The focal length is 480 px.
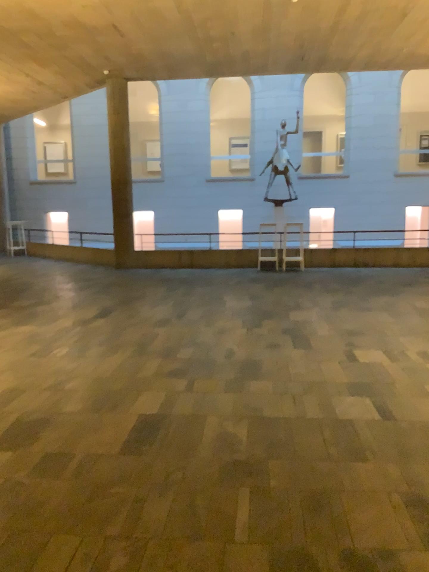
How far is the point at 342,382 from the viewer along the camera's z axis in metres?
4.22

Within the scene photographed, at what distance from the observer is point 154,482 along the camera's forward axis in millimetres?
2723

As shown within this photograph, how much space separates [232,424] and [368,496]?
110 centimetres

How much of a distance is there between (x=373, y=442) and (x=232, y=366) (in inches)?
68.8

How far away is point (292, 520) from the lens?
238 cm

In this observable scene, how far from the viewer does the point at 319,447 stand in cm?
310

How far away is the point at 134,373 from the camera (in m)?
4.48

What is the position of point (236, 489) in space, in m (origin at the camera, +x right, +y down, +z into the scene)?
(0.13, 1.16, 2.65)

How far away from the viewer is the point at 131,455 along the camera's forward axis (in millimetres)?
3012

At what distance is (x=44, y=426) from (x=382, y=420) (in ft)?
7.97

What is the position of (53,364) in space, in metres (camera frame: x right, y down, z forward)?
(-1.59, 0.84, 4.75)

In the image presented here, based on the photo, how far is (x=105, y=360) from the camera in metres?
4.86

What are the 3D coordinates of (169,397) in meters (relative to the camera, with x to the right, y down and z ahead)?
(-0.36, 0.96, 3.90)

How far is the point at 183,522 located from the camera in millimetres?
2369

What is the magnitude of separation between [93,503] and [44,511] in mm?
247

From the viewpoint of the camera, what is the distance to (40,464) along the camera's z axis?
2916mm
